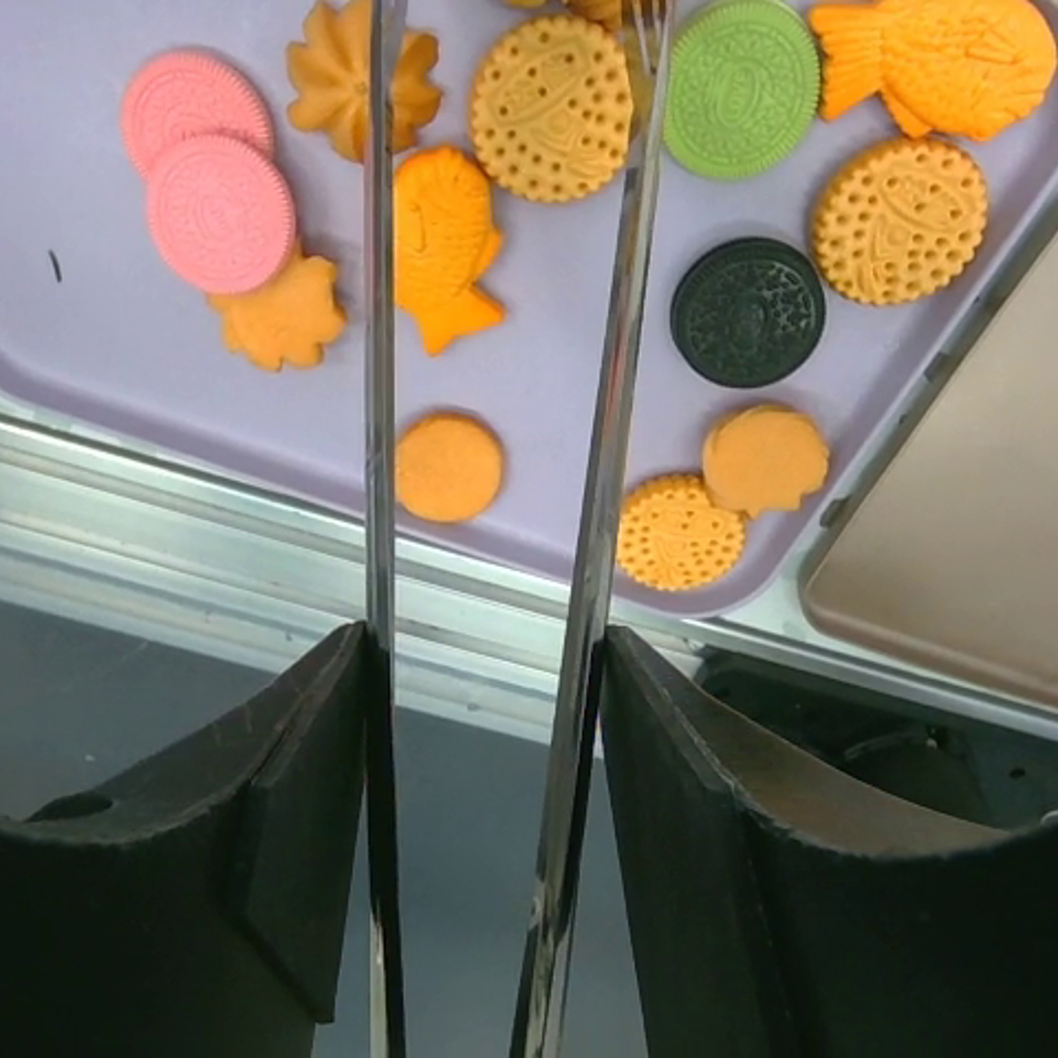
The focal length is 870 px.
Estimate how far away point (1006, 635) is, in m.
0.35
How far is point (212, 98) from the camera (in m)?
0.24
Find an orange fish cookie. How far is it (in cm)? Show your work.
Pixel: (957, 67)
Endpoints: (825, 70), (1054, 70)
Span in the image = 1054 - 825 = 229 px
Real span: about 5.6 cm
Depth = focal length * real span / span in the image = 870 * 5.6 / 229 = 21.3 cm
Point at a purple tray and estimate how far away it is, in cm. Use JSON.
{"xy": [111, 342], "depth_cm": 29.6}
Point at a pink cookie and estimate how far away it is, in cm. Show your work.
Pixel: (219, 197)
Endpoints: (220, 137), (220, 292)
Span in the image = 292 - 137 = 155 px
Real span: about 4.3 cm
Depth = focal length * real span / span in the image = 870 * 4.3 / 155 = 24.1 cm
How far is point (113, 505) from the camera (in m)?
0.34
